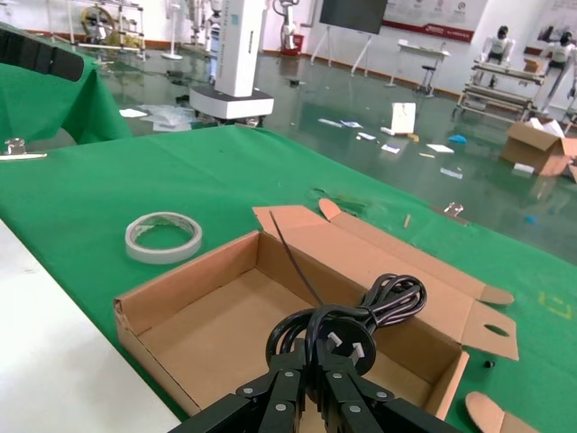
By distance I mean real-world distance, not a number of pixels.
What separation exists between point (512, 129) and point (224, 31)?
3.141 metres

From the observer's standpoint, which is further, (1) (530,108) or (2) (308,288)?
(1) (530,108)

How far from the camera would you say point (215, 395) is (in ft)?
0.924

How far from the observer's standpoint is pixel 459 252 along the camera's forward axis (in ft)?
1.825

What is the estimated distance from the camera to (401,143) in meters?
3.799

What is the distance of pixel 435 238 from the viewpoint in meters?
0.581

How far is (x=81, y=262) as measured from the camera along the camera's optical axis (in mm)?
387

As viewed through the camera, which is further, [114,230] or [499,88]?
[499,88]

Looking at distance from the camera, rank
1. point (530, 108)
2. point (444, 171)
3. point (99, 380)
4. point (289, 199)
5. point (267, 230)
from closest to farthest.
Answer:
point (99, 380), point (267, 230), point (289, 199), point (444, 171), point (530, 108)

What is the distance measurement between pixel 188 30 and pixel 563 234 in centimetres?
629.3

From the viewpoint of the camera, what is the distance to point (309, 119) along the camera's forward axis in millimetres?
3941

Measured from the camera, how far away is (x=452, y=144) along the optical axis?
4134mm

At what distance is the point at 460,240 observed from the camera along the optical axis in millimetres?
590

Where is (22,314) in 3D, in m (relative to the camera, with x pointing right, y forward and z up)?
(-0.240, 0.313, -0.086)

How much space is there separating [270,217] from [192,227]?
0.345 ft

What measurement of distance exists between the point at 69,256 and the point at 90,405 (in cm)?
19.1

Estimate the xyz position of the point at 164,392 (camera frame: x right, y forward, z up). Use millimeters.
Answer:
(-99, 276, -137)

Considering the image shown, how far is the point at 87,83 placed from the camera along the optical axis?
3.895 ft

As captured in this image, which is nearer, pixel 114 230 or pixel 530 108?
pixel 114 230

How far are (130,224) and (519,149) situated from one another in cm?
433.5

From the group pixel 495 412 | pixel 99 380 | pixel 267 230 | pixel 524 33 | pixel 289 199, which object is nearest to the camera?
pixel 99 380

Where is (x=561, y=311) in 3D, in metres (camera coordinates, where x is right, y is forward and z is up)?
(0.362, 0.467, -0.124)

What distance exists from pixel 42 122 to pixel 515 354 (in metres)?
1.355
